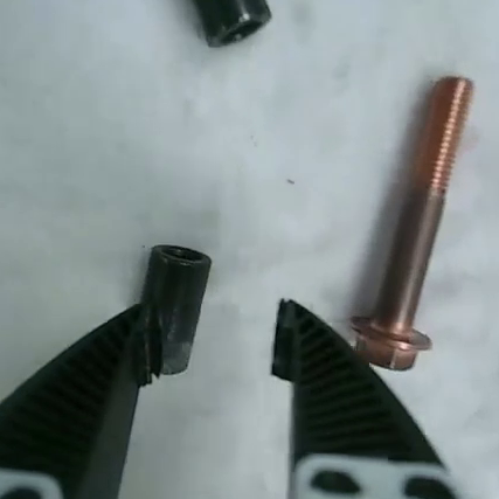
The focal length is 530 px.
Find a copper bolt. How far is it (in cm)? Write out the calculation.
Pixel: (417, 229)
Edges: (385, 367), (433, 85)
Size in pixels = √((433 - 385)² + (367 - 85)²) = 286 px
Real size ≈ 7.0 cm
Depth = focal length · real size / size in pixels = 530 · 7.0 / 286 = 13.0 cm
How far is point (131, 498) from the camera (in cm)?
16.8
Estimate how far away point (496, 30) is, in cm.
12.5
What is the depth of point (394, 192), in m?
0.135
